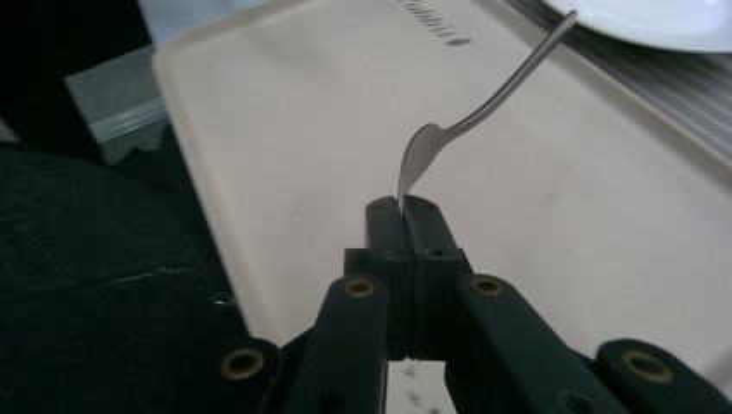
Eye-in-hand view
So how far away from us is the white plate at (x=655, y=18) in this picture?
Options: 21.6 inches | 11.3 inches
11.3 inches
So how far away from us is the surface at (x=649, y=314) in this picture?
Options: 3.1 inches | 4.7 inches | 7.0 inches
7.0 inches
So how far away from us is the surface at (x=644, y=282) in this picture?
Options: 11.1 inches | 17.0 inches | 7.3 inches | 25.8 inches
7.3 inches
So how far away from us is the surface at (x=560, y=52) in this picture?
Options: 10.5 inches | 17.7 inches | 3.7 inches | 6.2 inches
10.5 inches
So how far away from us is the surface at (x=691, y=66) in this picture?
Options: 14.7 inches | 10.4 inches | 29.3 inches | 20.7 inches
10.4 inches
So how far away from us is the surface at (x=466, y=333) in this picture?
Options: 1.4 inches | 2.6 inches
2.6 inches
